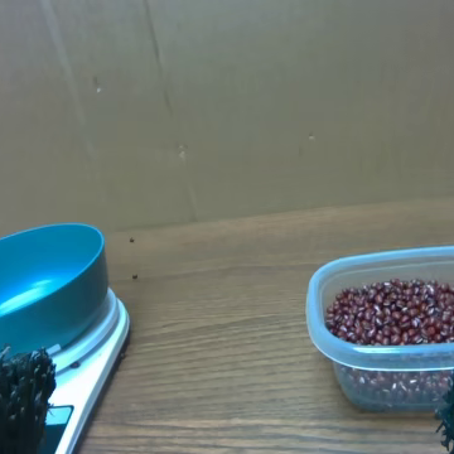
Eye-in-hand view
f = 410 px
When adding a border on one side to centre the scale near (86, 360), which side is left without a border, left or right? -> right
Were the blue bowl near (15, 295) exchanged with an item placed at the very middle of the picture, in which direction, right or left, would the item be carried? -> left
